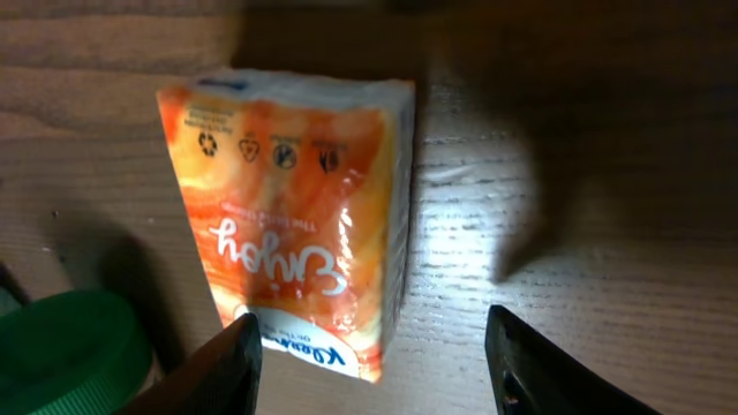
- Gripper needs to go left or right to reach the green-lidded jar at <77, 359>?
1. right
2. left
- 2.
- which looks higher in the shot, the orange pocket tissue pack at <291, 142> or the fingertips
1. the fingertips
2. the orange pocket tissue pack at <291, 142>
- 2.
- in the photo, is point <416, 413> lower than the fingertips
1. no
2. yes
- 2.
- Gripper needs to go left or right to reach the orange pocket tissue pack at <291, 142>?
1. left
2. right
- 1.
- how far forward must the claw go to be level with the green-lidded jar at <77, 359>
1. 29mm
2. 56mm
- 1.
